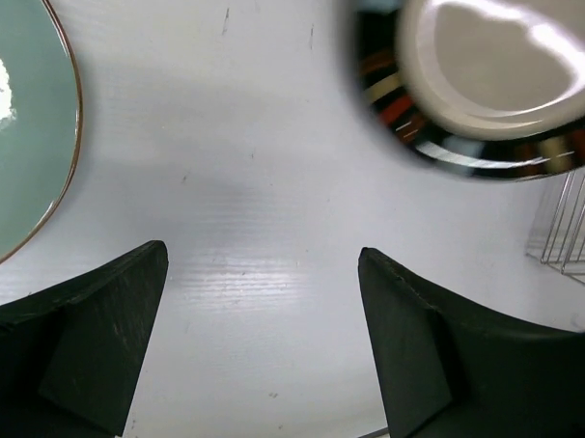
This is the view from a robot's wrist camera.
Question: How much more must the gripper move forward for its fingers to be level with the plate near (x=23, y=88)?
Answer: around 8.2 cm

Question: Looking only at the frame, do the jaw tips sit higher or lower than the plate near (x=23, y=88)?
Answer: lower

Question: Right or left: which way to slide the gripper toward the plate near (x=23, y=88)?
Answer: left

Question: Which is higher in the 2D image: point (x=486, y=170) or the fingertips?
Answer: point (x=486, y=170)

